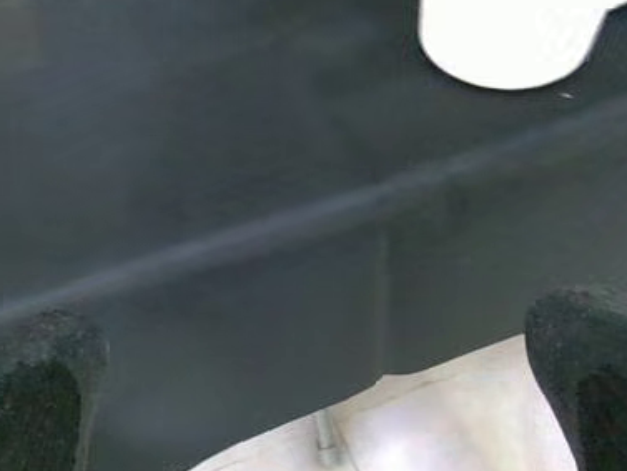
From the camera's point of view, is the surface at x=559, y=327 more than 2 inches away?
Yes
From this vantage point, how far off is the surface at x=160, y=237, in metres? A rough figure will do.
0.26 metres
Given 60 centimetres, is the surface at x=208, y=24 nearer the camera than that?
Yes
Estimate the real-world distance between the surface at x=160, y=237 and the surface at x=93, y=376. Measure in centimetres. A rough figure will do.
17 centimetres
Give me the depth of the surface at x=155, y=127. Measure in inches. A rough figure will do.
11 inches
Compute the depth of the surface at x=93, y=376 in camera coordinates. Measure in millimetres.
93 millimetres
